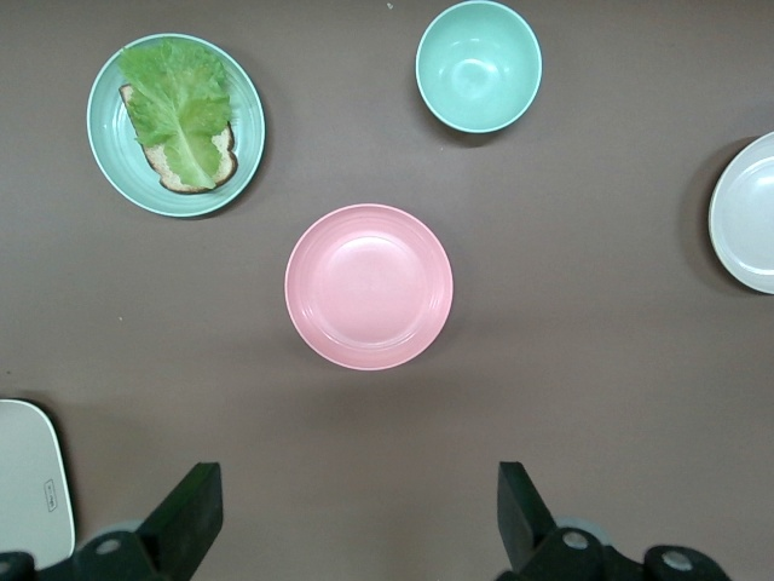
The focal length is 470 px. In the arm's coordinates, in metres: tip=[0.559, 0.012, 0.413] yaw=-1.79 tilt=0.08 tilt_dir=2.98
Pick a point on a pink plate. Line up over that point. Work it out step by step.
Pink plate: at (369, 287)
Where the gripper would land: (380, 291)
Error right in the image: about -0.013 m
Error up in the image: about 0.005 m
Image right, in the arm's axes = (cos(yaw), sin(yaw)) = (cos(-1.79), sin(-1.79)) = (-0.217, -0.976)
Image up, in the arm's axes = (-sin(yaw), cos(yaw)) = (0.976, -0.217)
Move = error right * image right + error up * image up = -0.013 * (-0.217, -0.976) + 0.005 * (0.976, -0.217) = (0.008, 0.012) m
Goal = tip + move = (0.559, 0.012) + (0.008, 0.012) = (0.567, 0.024) m
Length of the move = sqrt(0.008^2 + 0.012^2) = 0.014 m
Already lined up (within 0.02 m)? 0.014 < 0.02, so yes
